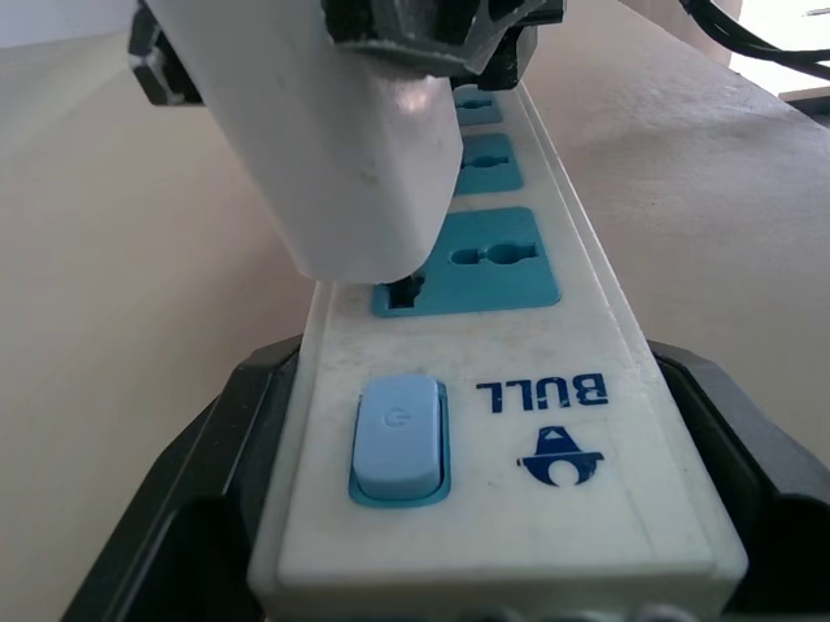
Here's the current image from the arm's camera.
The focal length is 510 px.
> Guess the length of the blue switch. I need it in cm. Just the number.
1.7
> the blue switch how wide
I need it in cm. Just the number.
1.2
